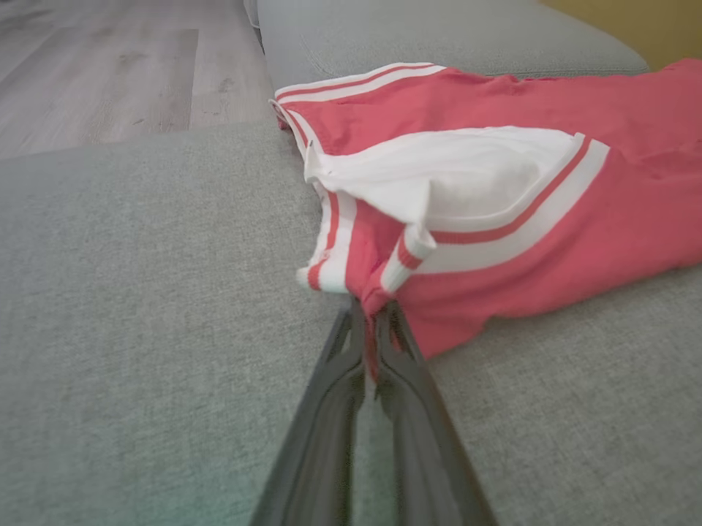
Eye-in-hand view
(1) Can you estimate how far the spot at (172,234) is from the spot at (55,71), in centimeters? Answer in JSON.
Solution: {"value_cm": 178.9}
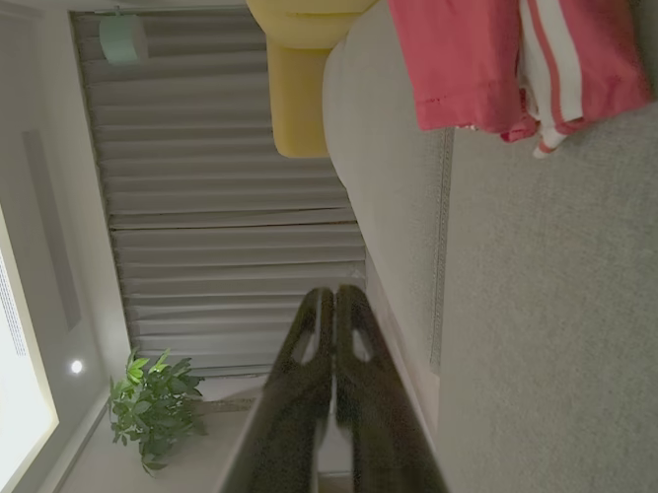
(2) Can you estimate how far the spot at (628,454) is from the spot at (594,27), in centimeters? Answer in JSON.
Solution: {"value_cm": 14.2}
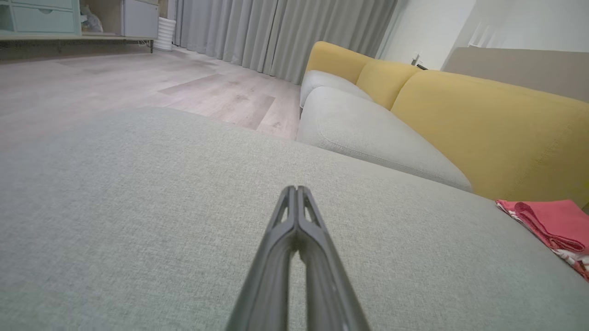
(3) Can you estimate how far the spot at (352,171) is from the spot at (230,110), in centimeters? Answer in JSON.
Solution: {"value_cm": 140.8}
